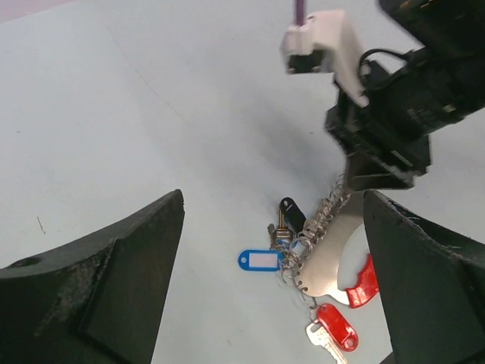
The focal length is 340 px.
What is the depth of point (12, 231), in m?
0.35
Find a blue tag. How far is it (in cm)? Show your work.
Pixel: (252, 260)
Opposite edges: (238, 260), (280, 260)
Size in pixels = 280 - 238 = 42 px
True size ≈ 4.4 cm
Depth = focal length × true size / size in pixels = 340 × 4.4 / 42 = 35.6 cm
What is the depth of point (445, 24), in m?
0.18
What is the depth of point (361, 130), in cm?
25.8
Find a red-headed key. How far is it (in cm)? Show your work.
Pixel: (341, 331)
Opposite edges: (329, 334), (346, 320)
Size in pixels = √((346 - 329)² + (334 - 320)²) = 22 px
True size ≈ 2.1 cm
Depth = focal length × true size / size in pixels = 340 × 2.1 / 22 = 32.5 cm
